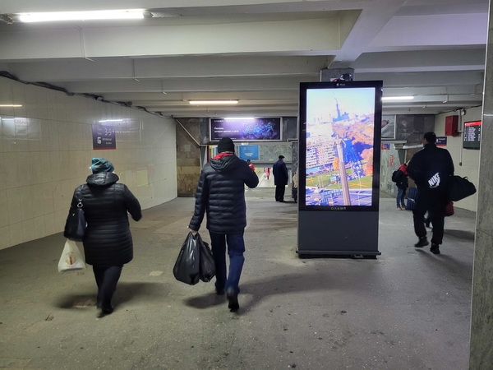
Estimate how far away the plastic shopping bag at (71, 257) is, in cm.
366.0
